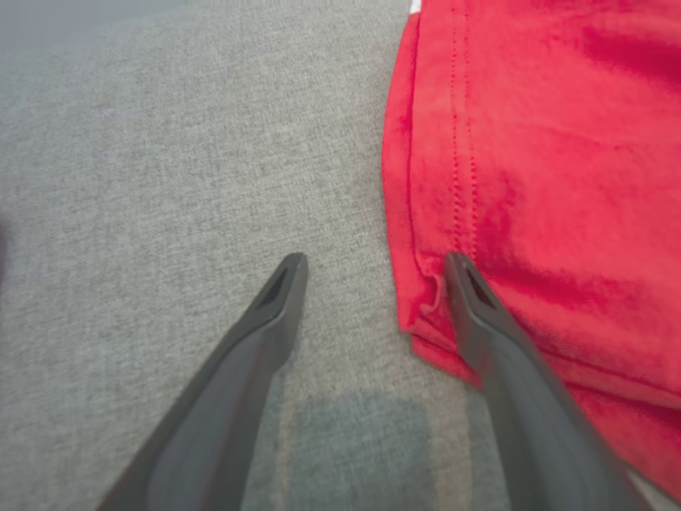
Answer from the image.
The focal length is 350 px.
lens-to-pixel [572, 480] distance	0.05 m.
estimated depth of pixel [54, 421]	0.09 m.
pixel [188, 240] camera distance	0.11 m.
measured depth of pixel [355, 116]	0.13 m.
